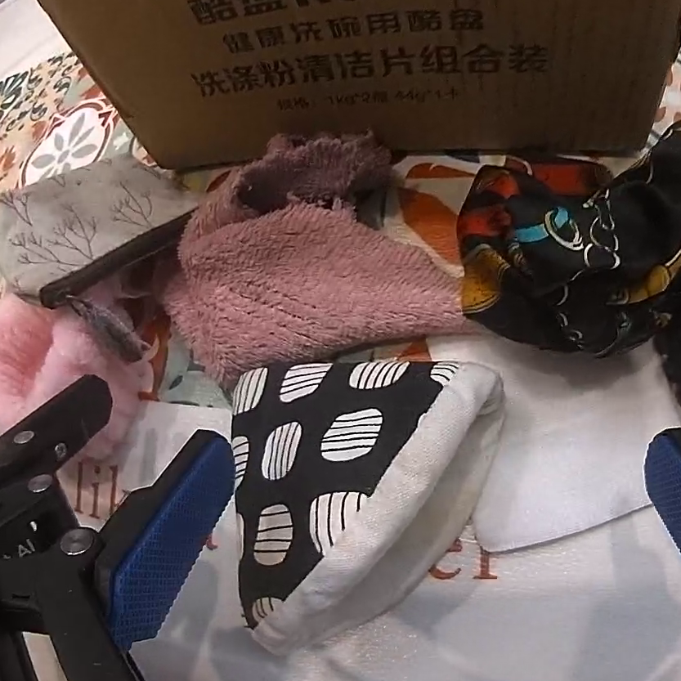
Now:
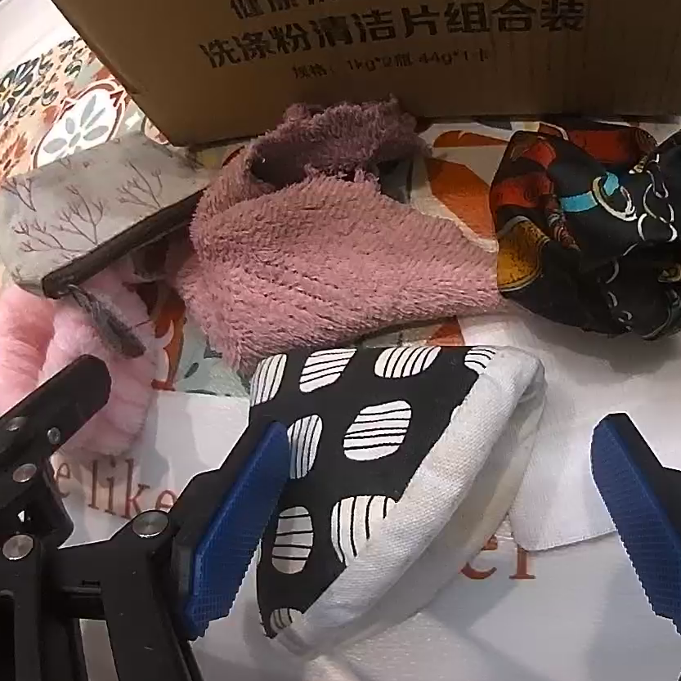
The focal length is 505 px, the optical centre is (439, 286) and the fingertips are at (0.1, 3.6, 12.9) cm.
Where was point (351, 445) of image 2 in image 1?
[328, 448]
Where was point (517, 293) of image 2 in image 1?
[480, 314]
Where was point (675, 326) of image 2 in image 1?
[625, 345]
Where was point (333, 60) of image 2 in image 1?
[316, 95]
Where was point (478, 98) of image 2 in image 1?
[449, 133]
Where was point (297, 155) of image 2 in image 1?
[280, 183]
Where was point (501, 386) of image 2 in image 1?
[463, 397]
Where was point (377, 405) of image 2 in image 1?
[351, 413]
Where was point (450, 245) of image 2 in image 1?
[419, 270]
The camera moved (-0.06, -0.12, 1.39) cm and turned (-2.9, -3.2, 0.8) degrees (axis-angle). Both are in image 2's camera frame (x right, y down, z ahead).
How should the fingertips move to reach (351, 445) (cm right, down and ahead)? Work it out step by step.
In image 1: (328, 448)
Lens distortion: too large to triangulate
Depth ≈ 10.6 cm
Right of the camera ≈ -1.9 cm
Down from the camera ≈ 3.5 cm
From the fingertips = (right, down, depth) - fingertips = (-1.9, 3.5, 10.6) - (0.1, 3.6, 12.9) = (-2.0, -0.1, -2.3) cm
Would the fingertips close on that exact spot? maybe
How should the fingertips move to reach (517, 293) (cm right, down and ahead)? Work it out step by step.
In image 1: (480, 314)
Lens distortion: small
Corrected for the turn = (480, 314) rotated by (2.9, 3.2, -0.8) degrees = (509, 288)
Disparity in x = 509 - 517 = -8 px, too small to triangulate
Depth ≈ 14.1 cm
Right of the camera = (x - centre x) × depth / focal length = (517 - 439) × 14.1 / 505 = 2.2 cm
Down from the camera = (y - centre y) × depth / focal length = (293 - 286) × 14.1 / 505 = 0.2 cm
From the fingertips = (right, down, depth) - fingertips = (2.2, 0.2, 14.1) - (0.1, 3.6, 12.9) = (2.1, -3.4, 1.2) cm
Would the fingertips close on that exact spot? no
